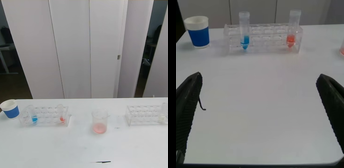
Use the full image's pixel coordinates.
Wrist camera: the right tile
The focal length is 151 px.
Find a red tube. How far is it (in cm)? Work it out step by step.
Position in the image: (293, 30)
Edges: (290, 47), (295, 10)
Apparent size = √((295 - 290)² + (47 - 10)²) = 37 px
Physical size ≈ 10.6 cm
Distance from the camera = focal length · physical size / apparent size = 151 · 10.6 / 37 = 43.3 cm
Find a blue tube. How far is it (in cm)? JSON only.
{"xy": [244, 32], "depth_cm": 45.8}
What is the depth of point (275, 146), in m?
0.253
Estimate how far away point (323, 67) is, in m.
0.419
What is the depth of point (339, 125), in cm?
8.6
